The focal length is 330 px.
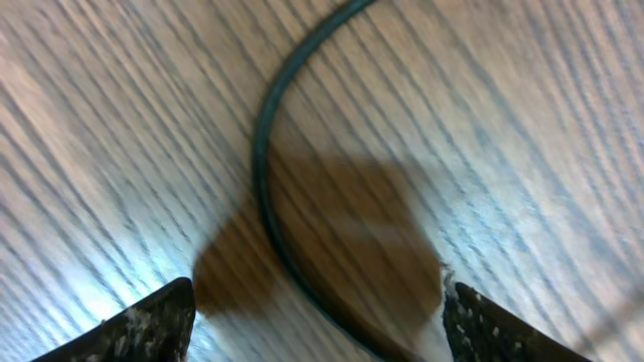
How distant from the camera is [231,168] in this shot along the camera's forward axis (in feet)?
0.318

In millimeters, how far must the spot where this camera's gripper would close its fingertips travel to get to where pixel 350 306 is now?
13

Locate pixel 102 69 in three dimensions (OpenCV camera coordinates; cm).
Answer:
(-6.3, -3.2, 9.2)

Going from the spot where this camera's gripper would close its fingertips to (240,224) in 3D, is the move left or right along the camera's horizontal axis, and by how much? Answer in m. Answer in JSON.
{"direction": "left", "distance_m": 0.024}

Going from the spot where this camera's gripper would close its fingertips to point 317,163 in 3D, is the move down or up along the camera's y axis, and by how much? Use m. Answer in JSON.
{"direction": "up", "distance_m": 0.039}

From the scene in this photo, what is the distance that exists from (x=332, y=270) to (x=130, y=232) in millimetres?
62

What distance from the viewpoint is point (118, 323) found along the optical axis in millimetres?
65

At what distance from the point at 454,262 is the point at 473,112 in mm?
47

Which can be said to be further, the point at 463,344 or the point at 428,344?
the point at 428,344

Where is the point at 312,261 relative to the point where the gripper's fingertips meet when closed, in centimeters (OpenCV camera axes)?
(-0.2, -0.9, 0.5)

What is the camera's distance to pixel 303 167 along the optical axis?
0.097m

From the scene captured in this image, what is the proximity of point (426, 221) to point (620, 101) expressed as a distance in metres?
0.069

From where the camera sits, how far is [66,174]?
3.76 inches

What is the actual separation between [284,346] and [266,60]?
8.9cm

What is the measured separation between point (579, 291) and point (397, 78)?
3.56 inches

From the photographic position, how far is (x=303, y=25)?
9.2cm

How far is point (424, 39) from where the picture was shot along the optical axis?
9.4cm

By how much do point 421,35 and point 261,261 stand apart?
0.269ft

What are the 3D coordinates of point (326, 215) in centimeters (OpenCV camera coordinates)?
(0.1, 1.0, 9.9)

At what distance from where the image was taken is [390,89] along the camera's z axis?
0.095m

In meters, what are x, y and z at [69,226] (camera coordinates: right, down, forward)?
(-0.076, 0.014, 0.098)

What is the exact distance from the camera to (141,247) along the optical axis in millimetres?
99

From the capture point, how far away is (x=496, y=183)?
99mm

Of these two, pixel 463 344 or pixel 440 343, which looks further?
pixel 440 343
